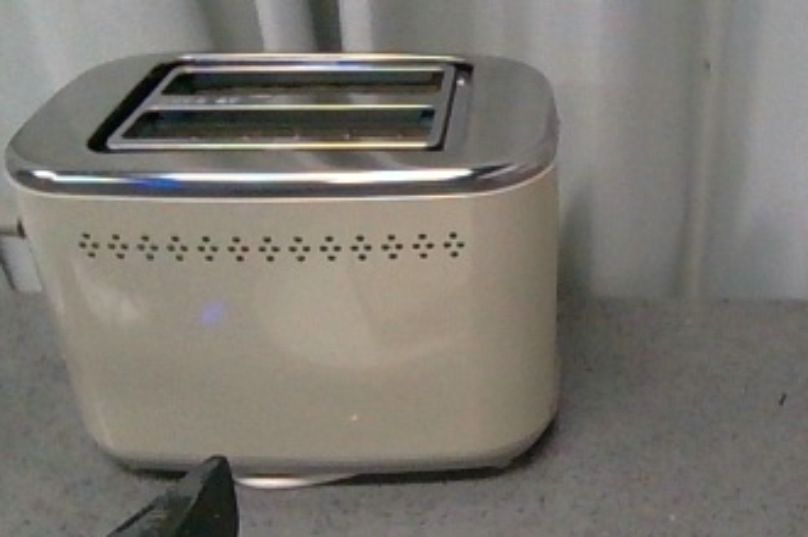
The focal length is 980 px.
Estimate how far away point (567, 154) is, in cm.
63.4
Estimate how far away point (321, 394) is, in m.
0.463
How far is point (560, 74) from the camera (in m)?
0.612
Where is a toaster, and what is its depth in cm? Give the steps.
Location: (294, 252)
Opposite edges: (37, 266), (555, 266)
Apparent size = 555 - 37 = 518 px
True size ≈ 23.4 cm
Depth = focal length * true size / apparent size = 980 * 23.4 / 518 = 44.3 cm
